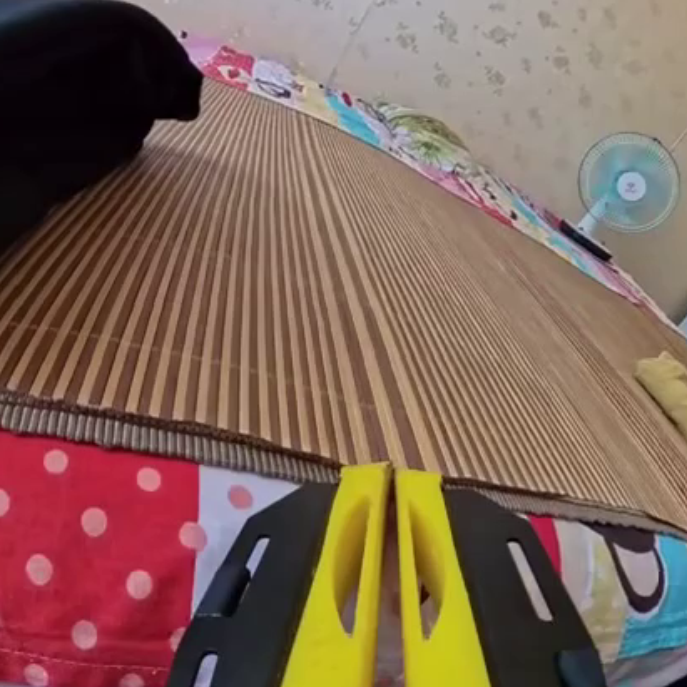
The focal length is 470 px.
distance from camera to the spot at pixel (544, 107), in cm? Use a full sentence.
The spot at pixel (544, 107) has a depth from the camera of 147.4 cm.
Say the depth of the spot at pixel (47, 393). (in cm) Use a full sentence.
The distance between the lens and the spot at pixel (47, 393) is 14.4 cm.
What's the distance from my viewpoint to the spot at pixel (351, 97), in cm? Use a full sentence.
The range from the camera to the spot at pixel (351, 97) is 140.3 cm.
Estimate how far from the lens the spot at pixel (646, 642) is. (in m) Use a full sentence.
From the viewpoint of this photo, the spot at pixel (646, 642) is 0.203 m away.
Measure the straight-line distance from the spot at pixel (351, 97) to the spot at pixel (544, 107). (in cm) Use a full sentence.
The estimated distance from the spot at pixel (544, 107) to the spot at pixel (351, 97) is 64.5 cm.
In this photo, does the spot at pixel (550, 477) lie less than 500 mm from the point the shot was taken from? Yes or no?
Yes.
